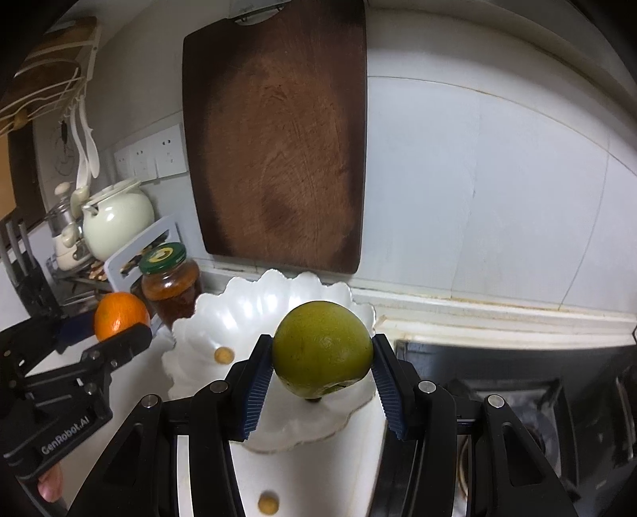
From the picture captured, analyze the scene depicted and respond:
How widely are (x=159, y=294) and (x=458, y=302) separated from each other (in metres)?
0.463

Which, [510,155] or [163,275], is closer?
[510,155]

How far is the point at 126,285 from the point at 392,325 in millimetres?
436

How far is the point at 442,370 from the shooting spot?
0.300 metres

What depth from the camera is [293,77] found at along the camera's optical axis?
21.8 centimetres

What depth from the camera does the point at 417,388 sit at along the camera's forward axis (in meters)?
0.071

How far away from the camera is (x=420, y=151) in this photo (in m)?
0.258

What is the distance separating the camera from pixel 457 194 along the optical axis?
0.897ft

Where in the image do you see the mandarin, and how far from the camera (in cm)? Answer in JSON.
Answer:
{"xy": [119, 313], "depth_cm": 11.4}

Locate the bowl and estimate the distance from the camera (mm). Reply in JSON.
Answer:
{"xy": [247, 310], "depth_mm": 381}

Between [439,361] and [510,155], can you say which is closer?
[510,155]

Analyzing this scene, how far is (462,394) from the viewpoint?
0.213 meters

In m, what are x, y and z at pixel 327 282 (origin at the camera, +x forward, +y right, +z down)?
(0.401, 0.009, 0.016)

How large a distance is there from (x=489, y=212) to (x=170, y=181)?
1.737 feet

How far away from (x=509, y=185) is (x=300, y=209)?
287mm

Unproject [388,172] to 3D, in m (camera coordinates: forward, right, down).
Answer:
(0.285, 0.085, -0.128)

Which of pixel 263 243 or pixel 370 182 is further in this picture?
pixel 263 243

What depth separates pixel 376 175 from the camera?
0.292 metres

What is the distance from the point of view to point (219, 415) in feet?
0.198

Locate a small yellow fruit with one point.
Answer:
[267,503]

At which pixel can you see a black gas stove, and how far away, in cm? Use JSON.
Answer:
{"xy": [517, 381], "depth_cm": 21.5}

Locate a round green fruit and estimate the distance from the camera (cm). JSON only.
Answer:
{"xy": [322, 353], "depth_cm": 9.5}
